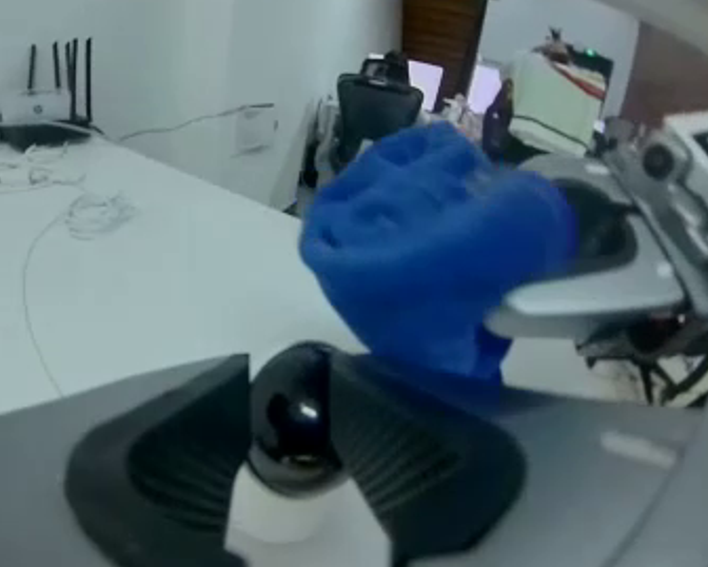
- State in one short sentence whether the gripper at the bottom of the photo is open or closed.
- The gripper is partly open, with its jaws on either side of a shiny black rounded object.
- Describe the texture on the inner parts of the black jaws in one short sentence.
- The black jaws have rows of narrow ridges.
- What is the distance between the camera and the router at [43, 119] in cm?
- Around 36.1 cm.
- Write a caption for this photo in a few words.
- Blue cloth above a white table
